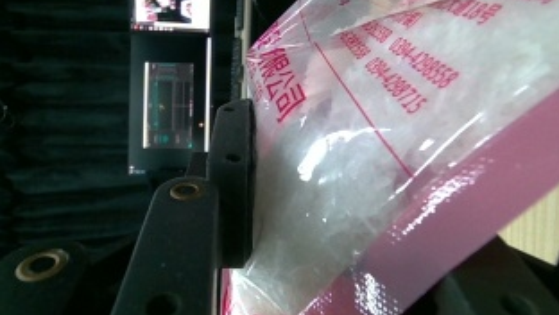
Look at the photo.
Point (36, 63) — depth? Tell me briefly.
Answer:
Somewhere near 199 cm.
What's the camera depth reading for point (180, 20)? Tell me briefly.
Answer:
Around 170 cm.
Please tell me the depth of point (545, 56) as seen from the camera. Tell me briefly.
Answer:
Somewhere near 6 cm.
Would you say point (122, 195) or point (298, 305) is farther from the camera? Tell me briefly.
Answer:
Point (122, 195) is more distant.
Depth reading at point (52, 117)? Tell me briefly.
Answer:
Maybe 203 cm.
